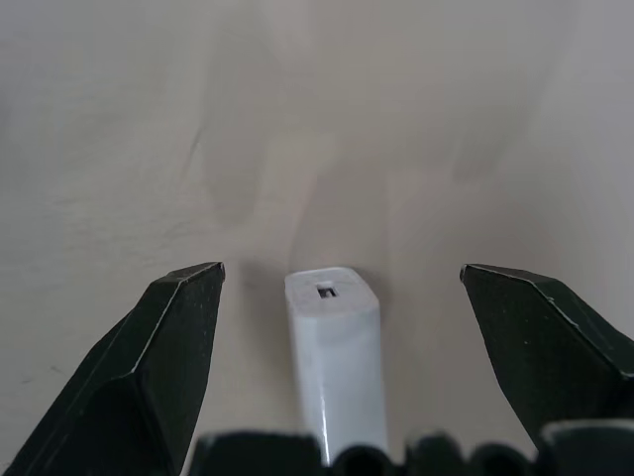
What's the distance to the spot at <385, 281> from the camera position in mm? 126 millimeters.
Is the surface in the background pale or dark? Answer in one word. Pale
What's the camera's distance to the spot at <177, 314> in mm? 72 millimeters.
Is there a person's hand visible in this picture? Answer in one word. No
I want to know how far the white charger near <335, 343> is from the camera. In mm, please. 91 millimeters.
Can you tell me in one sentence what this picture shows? A white, rounded block-shaped object with a small slot in its end sits on a pale, plain surface between two dark gripper fingers.
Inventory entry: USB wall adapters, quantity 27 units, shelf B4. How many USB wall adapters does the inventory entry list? The entry lists 27 units.
